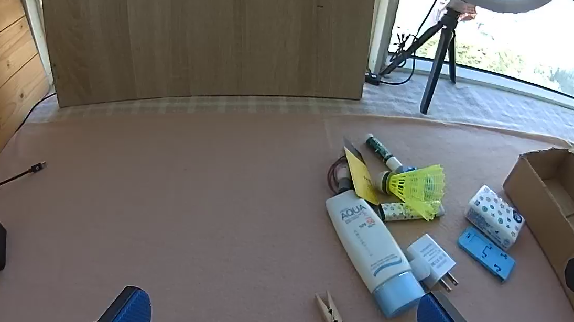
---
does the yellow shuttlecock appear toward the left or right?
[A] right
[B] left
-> A
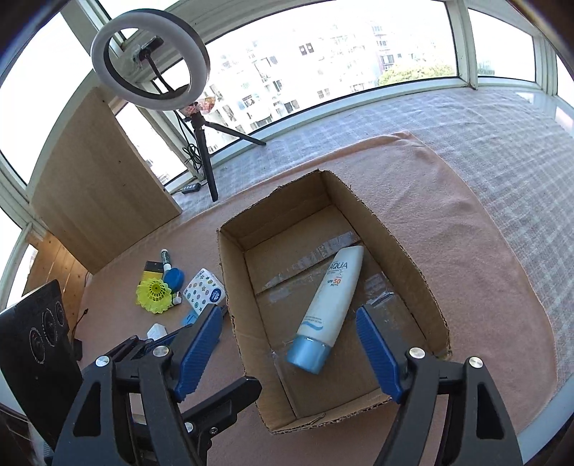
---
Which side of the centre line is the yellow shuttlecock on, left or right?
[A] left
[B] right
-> A
